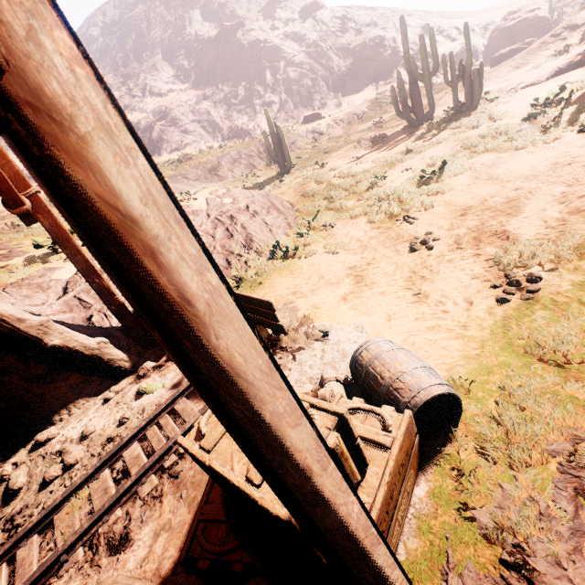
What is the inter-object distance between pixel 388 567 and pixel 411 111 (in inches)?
911

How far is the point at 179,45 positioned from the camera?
203ft

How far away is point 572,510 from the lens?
5.92 ft

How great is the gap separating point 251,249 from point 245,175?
57.8ft

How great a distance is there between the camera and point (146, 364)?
5133 millimetres

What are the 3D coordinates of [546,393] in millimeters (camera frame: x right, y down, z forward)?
(2307, 919, 2660)

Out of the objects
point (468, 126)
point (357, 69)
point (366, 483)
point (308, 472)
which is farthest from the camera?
point (357, 69)

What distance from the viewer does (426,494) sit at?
91.0 inches

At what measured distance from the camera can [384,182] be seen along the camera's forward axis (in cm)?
1103

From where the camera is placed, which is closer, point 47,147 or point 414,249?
point 47,147

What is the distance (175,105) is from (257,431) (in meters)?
62.0

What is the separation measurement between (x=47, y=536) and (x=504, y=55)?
42905 mm

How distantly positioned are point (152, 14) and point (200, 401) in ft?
301

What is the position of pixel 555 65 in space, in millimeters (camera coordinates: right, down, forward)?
(13617, -11770, 15156)

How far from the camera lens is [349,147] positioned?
2180 cm

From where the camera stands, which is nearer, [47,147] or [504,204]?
[47,147]

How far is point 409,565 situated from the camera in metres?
1.98

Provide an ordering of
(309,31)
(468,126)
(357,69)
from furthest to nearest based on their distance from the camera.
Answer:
(309,31)
(357,69)
(468,126)

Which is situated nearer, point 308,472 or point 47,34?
point 47,34

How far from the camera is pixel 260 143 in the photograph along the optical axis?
92.9 feet

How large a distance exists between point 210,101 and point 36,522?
5811cm

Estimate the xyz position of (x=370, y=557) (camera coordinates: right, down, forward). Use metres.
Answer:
(0.37, 1.24, 1.37)

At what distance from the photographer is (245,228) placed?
891 cm
